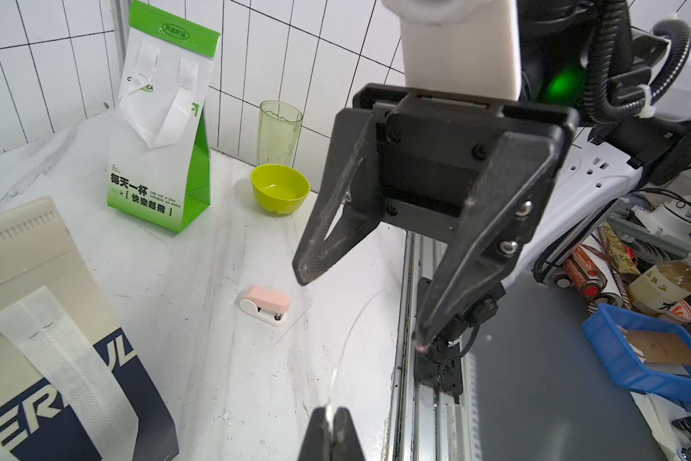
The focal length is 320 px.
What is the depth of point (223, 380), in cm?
37.3
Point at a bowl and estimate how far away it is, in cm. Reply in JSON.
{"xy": [279, 184], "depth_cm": 65.2}
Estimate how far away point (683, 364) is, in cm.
58.3
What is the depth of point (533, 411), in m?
0.469
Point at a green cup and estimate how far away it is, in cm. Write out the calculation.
Position in the image: (279, 119)
Endpoints: (258, 132), (299, 134)
Size in pixels = sqrt((299 - 258)^2 + (134 - 132)^2) = 41 px
Real size: about 8.0 cm
Distance = focal length * real size / size in pixels = 320 * 8.0 / 41 = 62.4 cm
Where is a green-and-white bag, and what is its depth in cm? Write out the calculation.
Position in the image: (159, 190)
Endpoints: (112, 113), (203, 118)
Size in pixels = sqrt((203 - 112)^2 + (118 - 113)^2) = 91 px
Real size: about 13.3 cm
Distance = focal length * real size / size in pixels = 320 * 13.3 / 91 = 46.8 cm
